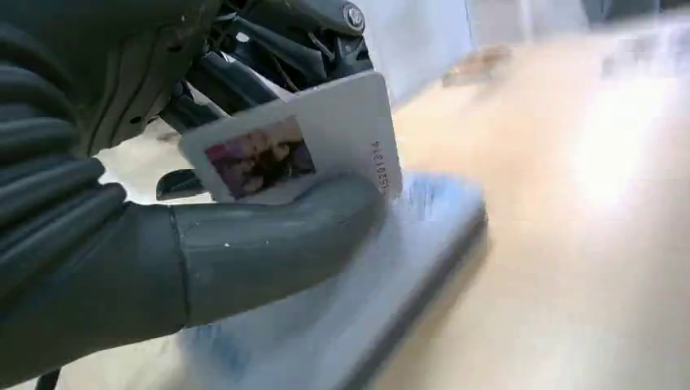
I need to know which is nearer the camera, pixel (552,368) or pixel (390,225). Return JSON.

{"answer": "pixel (552,368)"}

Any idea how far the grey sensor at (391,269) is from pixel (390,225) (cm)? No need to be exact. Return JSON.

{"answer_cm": 2}

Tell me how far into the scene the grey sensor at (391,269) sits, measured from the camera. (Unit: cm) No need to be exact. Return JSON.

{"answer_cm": 12}

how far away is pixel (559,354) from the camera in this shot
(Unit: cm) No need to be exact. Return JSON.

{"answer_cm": 10}

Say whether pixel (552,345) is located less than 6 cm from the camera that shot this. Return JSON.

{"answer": false}

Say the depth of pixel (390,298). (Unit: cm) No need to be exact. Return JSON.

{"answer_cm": 11}

